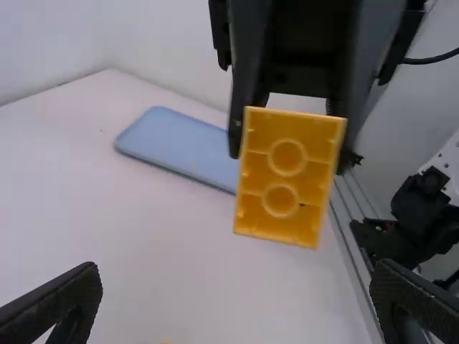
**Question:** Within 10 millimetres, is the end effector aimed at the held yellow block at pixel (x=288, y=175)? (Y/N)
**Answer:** N.

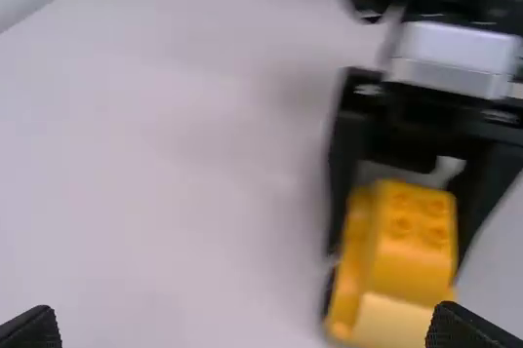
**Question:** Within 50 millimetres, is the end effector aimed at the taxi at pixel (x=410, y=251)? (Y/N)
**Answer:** N.

